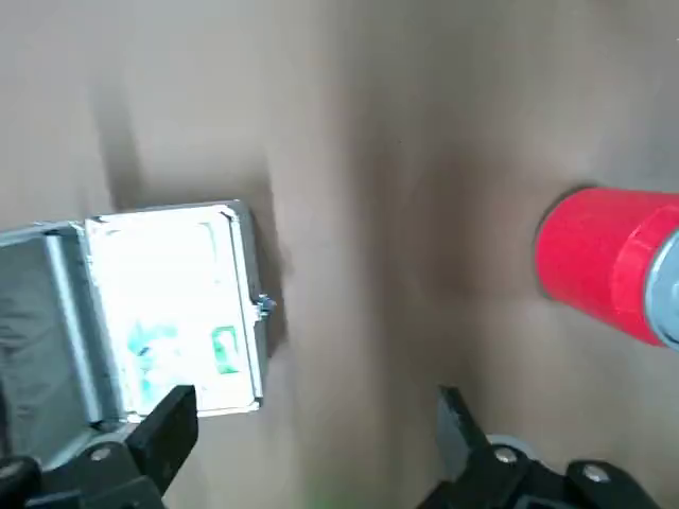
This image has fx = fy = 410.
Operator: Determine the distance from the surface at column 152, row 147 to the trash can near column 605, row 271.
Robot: Approx. 0.580 meters.
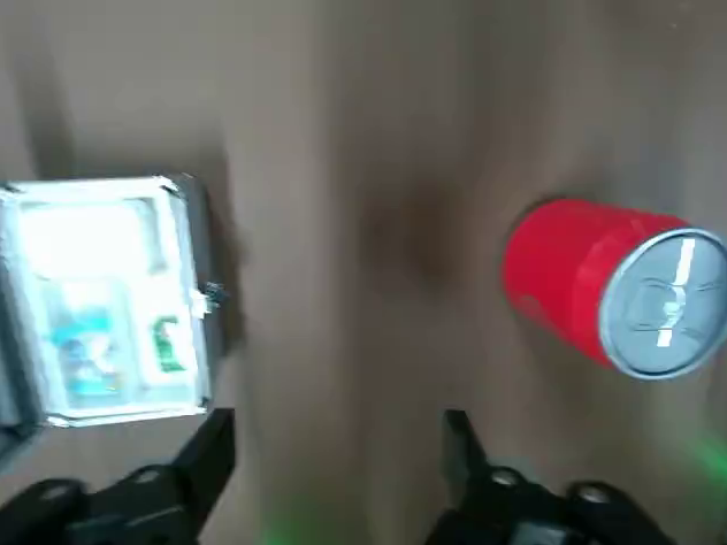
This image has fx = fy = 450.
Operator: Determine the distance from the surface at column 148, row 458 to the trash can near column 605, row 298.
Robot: Approx. 0.616 meters.
